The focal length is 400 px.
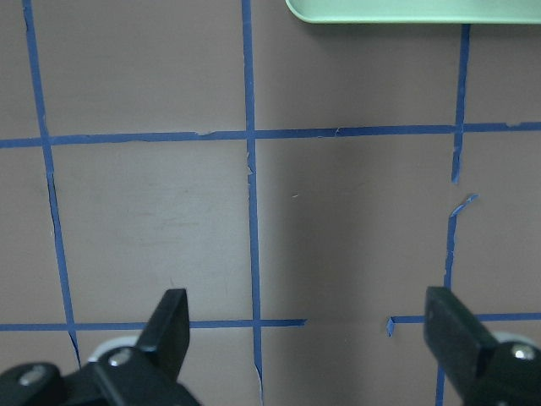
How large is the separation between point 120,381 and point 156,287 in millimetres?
421

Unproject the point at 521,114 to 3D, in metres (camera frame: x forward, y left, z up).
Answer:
(0.447, -0.276, 0.098)

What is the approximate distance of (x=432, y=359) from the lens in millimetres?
511

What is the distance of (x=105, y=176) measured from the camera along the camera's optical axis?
1.517 ft

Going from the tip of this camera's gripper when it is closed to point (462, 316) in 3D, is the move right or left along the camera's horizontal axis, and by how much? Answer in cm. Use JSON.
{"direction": "right", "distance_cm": 4.4}

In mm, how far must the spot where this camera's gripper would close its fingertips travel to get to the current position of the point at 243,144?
318

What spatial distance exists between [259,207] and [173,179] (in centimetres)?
10.6

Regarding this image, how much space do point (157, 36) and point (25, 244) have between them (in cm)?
29.5

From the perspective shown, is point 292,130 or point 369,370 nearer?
point 292,130

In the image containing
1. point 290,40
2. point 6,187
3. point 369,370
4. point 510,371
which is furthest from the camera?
point 369,370

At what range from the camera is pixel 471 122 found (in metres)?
0.449

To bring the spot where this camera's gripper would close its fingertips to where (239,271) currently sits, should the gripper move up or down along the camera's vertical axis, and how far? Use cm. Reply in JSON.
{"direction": "down", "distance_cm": 4.8}

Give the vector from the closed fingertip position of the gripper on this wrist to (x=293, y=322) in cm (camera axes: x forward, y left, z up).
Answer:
(34.2, -0.9, -11.5)

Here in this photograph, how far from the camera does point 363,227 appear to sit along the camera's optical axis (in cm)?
47.5

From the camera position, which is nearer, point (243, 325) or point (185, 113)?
point (185, 113)

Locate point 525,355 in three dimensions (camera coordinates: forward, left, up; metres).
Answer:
(0.095, -0.060, -0.037)

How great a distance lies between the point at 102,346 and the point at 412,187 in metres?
0.436

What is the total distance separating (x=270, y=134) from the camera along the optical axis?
453mm

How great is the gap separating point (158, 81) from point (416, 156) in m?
0.305

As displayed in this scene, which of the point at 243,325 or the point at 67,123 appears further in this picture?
the point at 243,325

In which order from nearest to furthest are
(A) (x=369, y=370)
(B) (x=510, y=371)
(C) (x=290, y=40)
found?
(B) (x=510, y=371) → (C) (x=290, y=40) → (A) (x=369, y=370)

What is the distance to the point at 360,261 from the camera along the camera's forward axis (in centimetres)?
48.4

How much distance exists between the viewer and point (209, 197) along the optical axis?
0.467m

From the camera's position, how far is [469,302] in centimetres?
49.5

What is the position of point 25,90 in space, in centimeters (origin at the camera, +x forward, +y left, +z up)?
(44.4, 28.4, 12.5)

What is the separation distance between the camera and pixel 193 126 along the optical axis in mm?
451

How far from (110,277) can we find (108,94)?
0.219 meters
